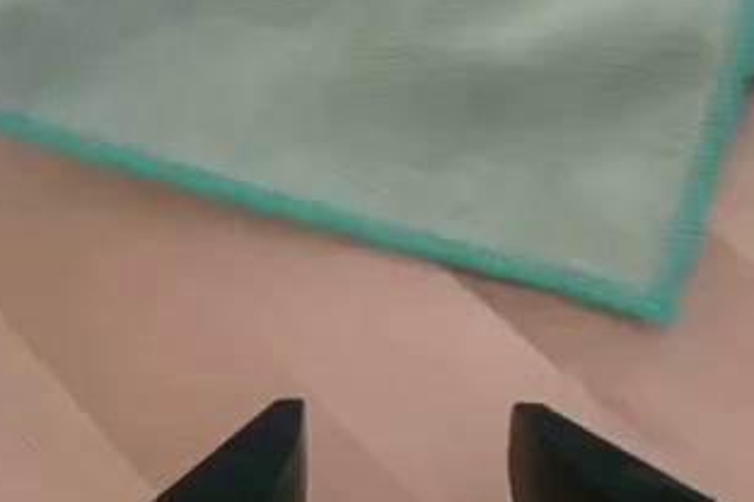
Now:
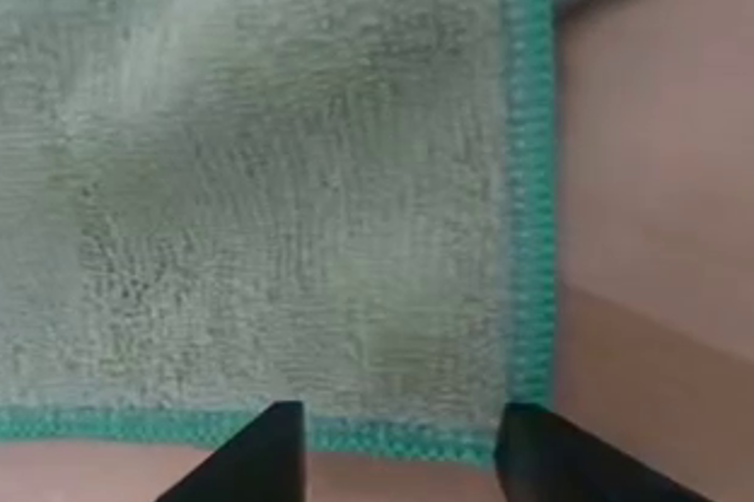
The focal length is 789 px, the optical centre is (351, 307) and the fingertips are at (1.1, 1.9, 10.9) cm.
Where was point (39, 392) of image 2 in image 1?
[340, 199]
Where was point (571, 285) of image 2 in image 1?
[709, 228]
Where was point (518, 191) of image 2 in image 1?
[697, 160]
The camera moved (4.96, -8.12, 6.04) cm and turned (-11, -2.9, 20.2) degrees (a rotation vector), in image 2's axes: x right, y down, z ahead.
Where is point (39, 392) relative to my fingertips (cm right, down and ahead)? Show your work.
Match in image 1: (340, 199)
Lens distortion: small
With the camera's turn undone = (340, 199) rotated by (11, 2.9, -20.2) degrees = (314, 46)
Shift in y = 46 - 392 = -346 px
Pixels from centre = 46 - 307 = -261 px
Depth = (focal length × move down - pixels from centre × move ahead) / shift = (789 × (-8.12) - (-261) × 6.04) / (-346) = (-6406.68 - (-1576.44)) / (-346) = -4830.24 / (-346) = 14.0 cm
Right of the camera = (x - centre x) × depth / focal length = (39 - 351) × 14.0 / 789 = -5.5 cm
Down from the camera = (y - centre y) × depth / focal length = (392 - 307) × 14.0 / 789 = 1.5 cm
From the fingertips = (right, down, depth) - fingertips = (-5.5, 1.5, 14.0) - (1.1, 1.9, 10.9) = (-6.6, -0.4, 3.1) cm
Between the fingers? no
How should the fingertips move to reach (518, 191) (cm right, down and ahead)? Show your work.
Match in image 1: (697, 160)
Lens distortion: small
With the camera's turn undone = (697, 160) rotated by (11, 2.9, -20.2) degrees = (665, -139)
Shift in y = -139 - 191 = -330 px
Pixels from centre = -139 - 307 = -446 px
Depth = (focal length × move down - pixels from centre × move ahead) / shift = (789 × (-8.12) - (-446) × 6.04) / (-330) = (-6406.68 - (-2693.84)) / (-330) = -3712.84 / (-330) = 11.3 cm
Right of the camera = (x - centre x) × depth / focal length = (518 - 351) × 11.3 / 789 = 2.4 cm
Down from the camera = (y - centre y) × depth / focal length = (191 - 307) × 11.3 / 789 = -1.7 cm
From the fingertips = (right, down, depth) - fingertips = (2.4, -1.7, 11.3) - (1.1, 1.9, 10.9) = (1.3, -3.6, 0.4) cm
Between the fingers? no
